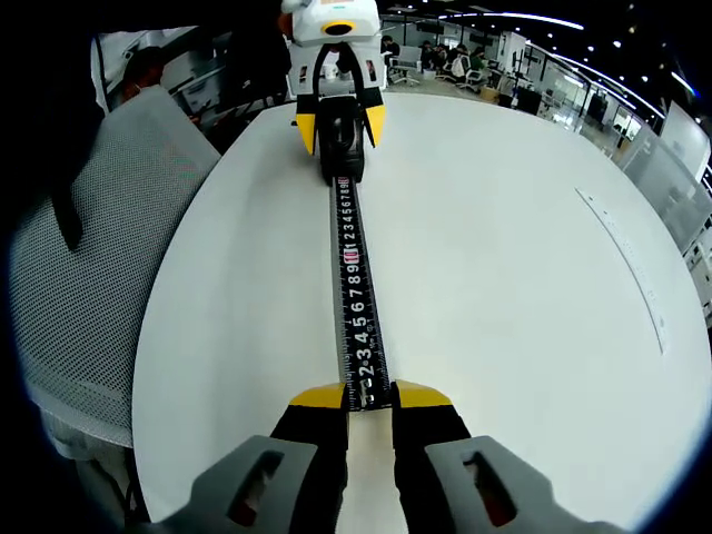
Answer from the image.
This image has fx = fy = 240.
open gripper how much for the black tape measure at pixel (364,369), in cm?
2.3 cm
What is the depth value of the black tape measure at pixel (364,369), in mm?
119 mm
